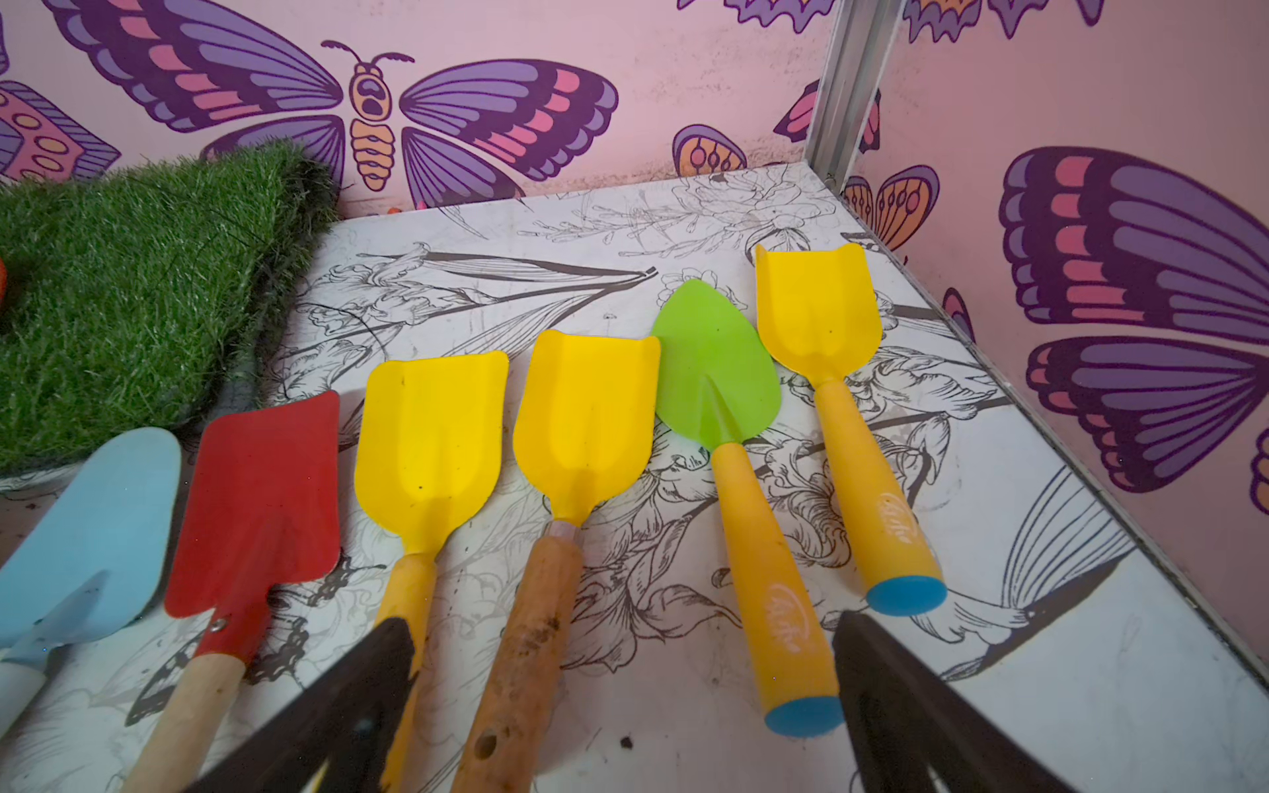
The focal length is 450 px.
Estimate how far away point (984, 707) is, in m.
0.153
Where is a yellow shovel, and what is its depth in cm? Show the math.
Location: (429, 453)
Edges: (359, 501), (473, 516)
Apparent span = √((473 − 359)² + (516 − 501)²) = 115 px
Physical span ≈ 5.2 cm
Distance from the camera = focal length × physical span ÷ apparent span = 450 × 5.2 ÷ 115 = 20.3 cm
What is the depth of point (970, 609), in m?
0.172
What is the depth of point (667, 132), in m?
0.402
